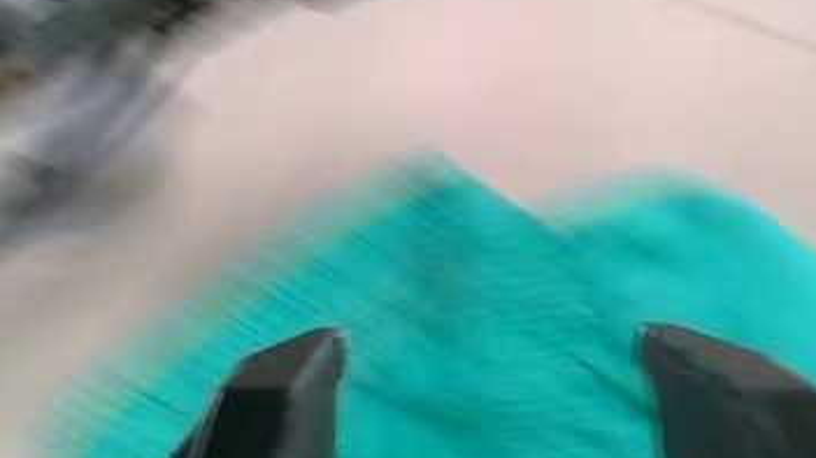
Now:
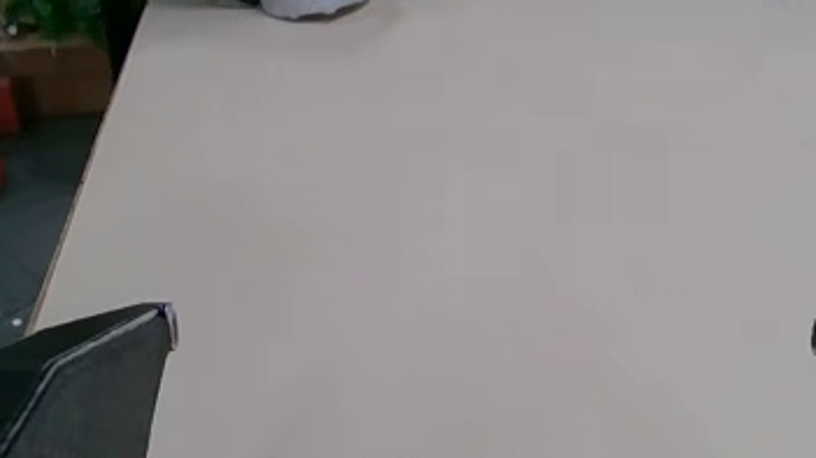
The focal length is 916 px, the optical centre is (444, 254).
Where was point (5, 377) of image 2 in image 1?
on the gripper
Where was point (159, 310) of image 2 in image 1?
on the gripper
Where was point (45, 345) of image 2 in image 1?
on the gripper
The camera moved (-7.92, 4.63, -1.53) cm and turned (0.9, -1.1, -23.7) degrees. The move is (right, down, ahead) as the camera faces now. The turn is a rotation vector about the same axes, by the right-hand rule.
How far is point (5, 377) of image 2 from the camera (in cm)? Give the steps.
Match in image 1: it moves with the camera, so can't triangulate
Depth ≈ 7.3 cm
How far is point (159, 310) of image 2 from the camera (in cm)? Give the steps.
Match in image 1: it moves with the camera, so can't triangulate
Depth ≈ 10.0 cm
